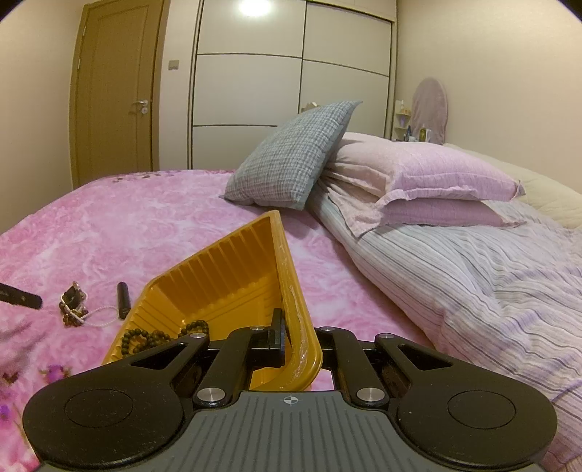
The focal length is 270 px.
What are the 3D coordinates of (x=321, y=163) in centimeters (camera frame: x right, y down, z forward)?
(7.7, -21.9, 65.7)

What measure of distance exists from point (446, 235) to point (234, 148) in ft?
6.599

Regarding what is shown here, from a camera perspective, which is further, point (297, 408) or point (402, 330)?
point (402, 330)

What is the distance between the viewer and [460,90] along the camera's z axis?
1.344 m

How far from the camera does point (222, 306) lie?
1.069ft

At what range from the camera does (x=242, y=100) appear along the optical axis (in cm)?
192.3

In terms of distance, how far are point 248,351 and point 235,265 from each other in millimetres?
253

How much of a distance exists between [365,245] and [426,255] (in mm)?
123

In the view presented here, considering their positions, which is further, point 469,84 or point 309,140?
point 469,84

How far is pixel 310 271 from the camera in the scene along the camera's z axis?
0.488 metres

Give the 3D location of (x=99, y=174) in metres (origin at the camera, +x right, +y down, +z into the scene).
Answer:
(-1.652, -0.657, 1.850)

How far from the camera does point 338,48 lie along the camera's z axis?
1860 mm

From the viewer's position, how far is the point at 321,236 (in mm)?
625

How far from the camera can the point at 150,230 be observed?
60.7cm

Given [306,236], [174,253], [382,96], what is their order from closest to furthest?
[174,253] < [306,236] < [382,96]

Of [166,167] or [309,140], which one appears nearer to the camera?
[309,140]

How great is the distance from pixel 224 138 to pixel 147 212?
1538 mm

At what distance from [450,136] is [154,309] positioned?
1992 millimetres

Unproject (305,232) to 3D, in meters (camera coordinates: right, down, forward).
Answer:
(0.034, -0.044, 0.650)

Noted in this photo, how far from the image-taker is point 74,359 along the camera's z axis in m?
0.222

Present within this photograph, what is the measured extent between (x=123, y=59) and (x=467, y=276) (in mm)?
2567

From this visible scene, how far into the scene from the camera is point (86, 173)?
1804 mm

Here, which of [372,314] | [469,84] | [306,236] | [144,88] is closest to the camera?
[372,314]
